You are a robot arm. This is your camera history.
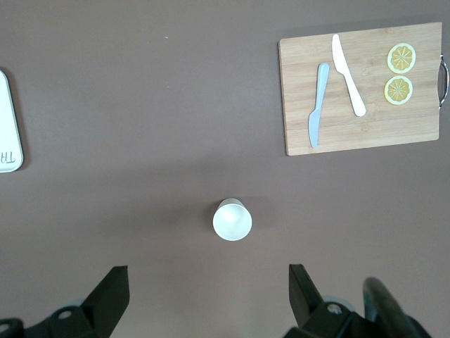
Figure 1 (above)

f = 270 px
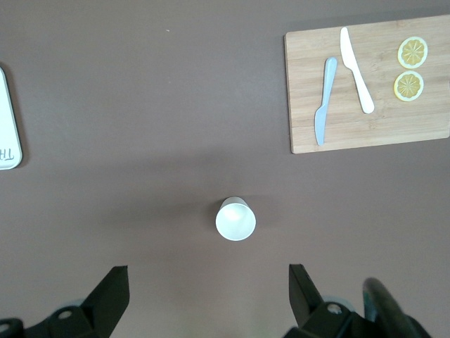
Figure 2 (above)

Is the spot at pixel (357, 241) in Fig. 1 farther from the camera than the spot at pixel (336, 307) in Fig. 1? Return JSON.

{"result": true}

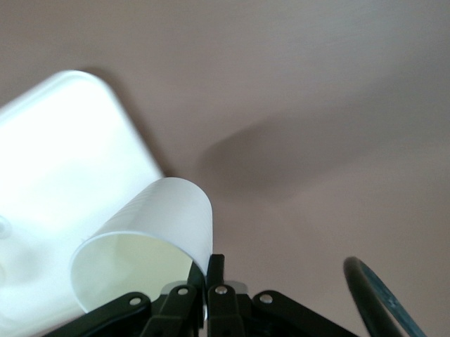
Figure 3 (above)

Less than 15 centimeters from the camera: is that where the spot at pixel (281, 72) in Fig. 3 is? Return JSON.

{"result": false}

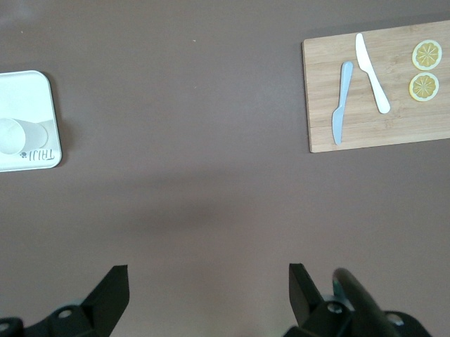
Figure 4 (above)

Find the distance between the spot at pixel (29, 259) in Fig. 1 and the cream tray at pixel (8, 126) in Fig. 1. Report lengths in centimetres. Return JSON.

{"result_cm": 30.6}

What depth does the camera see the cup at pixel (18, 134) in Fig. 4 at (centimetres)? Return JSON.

{"result_cm": 55.8}

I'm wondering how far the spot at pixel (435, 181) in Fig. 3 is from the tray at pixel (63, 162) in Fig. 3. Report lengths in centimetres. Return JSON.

{"result_cm": 36.4}

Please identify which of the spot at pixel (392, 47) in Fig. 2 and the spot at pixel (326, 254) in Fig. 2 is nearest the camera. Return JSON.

{"result": "spot at pixel (392, 47) in Fig. 2"}

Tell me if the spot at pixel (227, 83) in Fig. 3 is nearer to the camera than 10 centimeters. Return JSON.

{"result": false}

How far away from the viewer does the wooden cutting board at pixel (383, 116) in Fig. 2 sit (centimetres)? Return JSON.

{"result_cm": 55.9}

